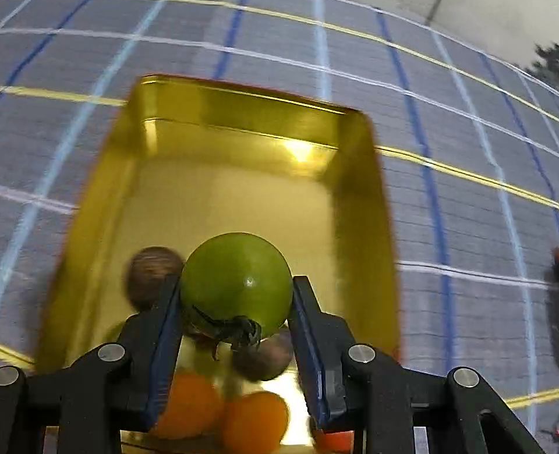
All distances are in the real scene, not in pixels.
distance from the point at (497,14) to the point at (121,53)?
36.0 in
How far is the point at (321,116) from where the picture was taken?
10.3 in
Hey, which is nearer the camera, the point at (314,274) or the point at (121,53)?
The point at (314,274)
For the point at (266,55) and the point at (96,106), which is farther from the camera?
The point at (266,55)
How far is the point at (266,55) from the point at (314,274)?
9.5 in
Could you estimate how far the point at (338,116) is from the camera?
10.2 in
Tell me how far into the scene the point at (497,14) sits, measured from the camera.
27.0 in
